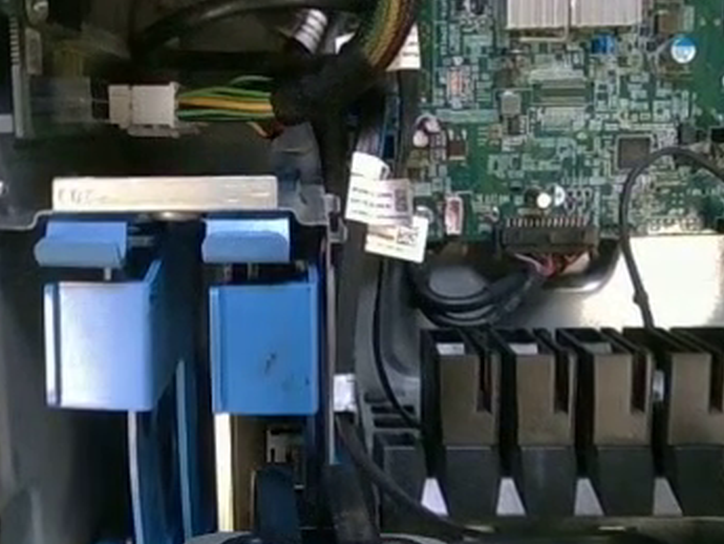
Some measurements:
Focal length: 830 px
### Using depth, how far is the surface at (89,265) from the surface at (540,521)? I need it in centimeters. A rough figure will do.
Approximately 14 centimeters

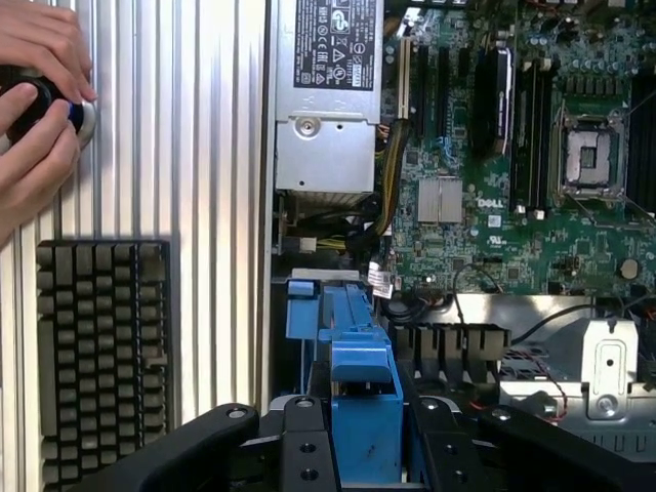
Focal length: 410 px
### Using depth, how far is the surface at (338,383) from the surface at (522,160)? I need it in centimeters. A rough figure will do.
Approximately 35 centimeters

